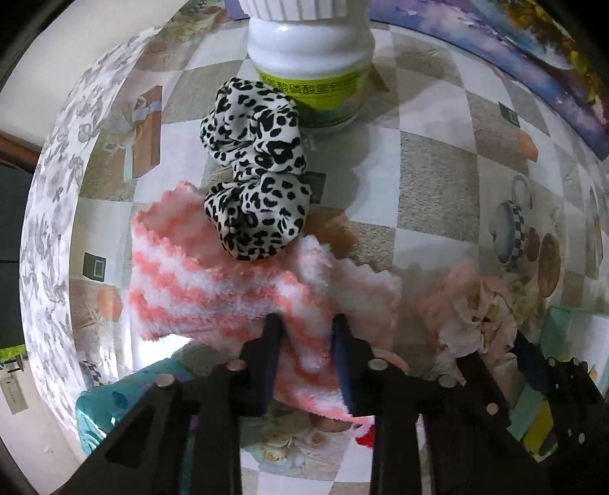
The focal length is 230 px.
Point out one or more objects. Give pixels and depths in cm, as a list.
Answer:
- pink-and-white striped fluffy cloth (213,289): 9.0 cm
- green label (317,96): 8.6 cm
- leopard-print scrunchie (255,190): 9.3 cm

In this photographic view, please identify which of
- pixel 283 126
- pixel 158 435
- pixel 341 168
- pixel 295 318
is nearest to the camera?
pixel 158 435

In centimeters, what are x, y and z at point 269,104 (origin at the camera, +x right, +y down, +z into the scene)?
(-1.5, -6.9, 8.5)

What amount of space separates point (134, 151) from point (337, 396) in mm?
220

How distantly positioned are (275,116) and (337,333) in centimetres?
9.8

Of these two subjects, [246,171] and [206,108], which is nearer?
[246,171]

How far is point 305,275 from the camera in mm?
110

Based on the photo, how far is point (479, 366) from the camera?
3.60 inches

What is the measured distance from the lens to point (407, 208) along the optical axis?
0.124 metres

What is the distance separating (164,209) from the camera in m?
0.096

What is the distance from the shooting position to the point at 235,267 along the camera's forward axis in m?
0.099

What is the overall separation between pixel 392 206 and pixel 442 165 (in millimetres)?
48

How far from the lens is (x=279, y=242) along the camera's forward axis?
0.105 m

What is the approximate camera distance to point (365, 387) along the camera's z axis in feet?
0.226

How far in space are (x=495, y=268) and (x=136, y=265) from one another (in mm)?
209

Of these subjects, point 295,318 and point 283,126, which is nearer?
point 283,126

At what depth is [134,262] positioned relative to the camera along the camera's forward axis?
0.090m

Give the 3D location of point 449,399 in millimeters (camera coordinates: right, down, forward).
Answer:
(47, 45, 55)
